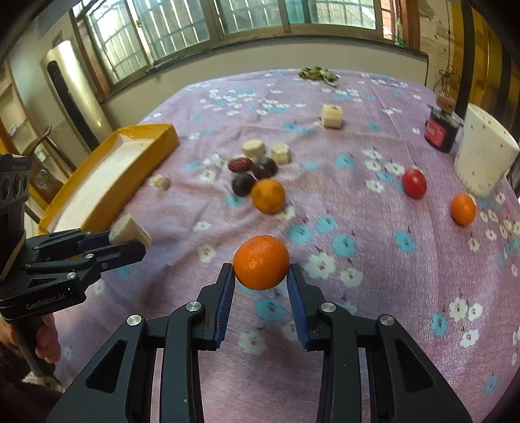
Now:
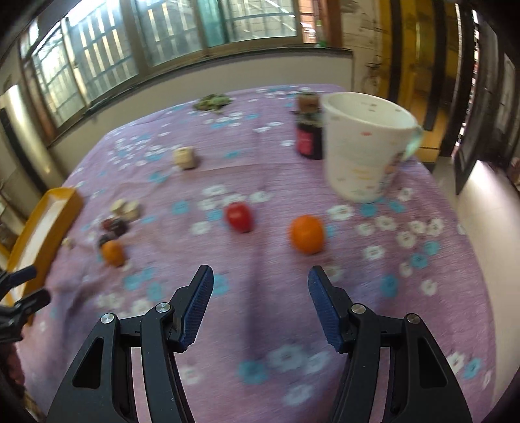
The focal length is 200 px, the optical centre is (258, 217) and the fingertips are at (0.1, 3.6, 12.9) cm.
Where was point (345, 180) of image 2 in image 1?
[476, 175]
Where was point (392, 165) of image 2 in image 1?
[503, 173]
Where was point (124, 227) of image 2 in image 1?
[274, 169]
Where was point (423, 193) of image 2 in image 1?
[510, 200]
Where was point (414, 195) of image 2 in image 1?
[505, 200]
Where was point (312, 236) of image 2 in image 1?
[471, 212]
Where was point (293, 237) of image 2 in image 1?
[451, 210]
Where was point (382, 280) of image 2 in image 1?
[497, 256]
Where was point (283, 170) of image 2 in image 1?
[424, 153]
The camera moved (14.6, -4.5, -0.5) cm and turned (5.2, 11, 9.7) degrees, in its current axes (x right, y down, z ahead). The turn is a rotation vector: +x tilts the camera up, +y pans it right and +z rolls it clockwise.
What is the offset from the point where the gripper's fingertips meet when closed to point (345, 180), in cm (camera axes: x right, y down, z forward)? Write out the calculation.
Match in image 1: (476, 175)
Lens distortion: too large to triangulate
Depth by eye: about 19.1 cm
Right of the camera: about 9.0 cm
Down from the camera: about -3.8 cm
Offset = (right, down, depth) - fingertips = (9.0, -3.8, 19.1) - (0.1, 3.6, 12.9) = (8.9, -7.4, 6.2) cm
Would closing now pinch that exact spot? no
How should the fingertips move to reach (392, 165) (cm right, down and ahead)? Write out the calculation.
Match in image 1: (503, 173)
Lens distortion: too large to triangulate
Depth by eye: about 15.4 cm
Right of the camera: about 12.7 cm
Down from the camera: about -4.9 cm
Offset = (right, down, depth) - fingertips = (12.7, -4.9, 15.4) - (0.1, 3.6, 12.9) = (12.6, -8.5, 2.5) cm
Would closing now pinch that exact spot? no
